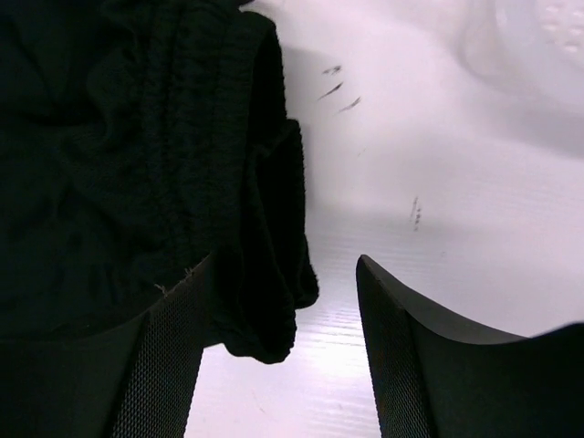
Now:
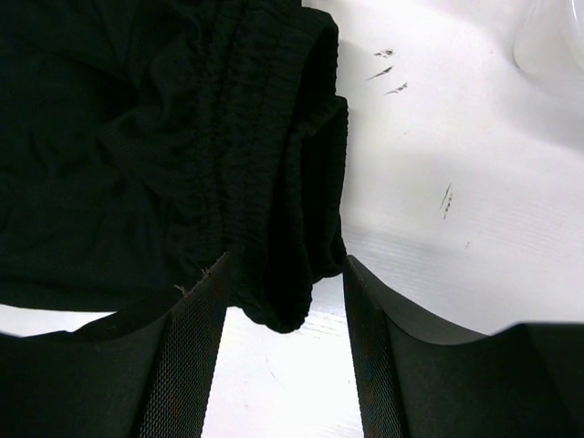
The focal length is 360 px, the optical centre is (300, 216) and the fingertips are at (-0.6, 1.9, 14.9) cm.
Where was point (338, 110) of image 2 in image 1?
[291, 131]
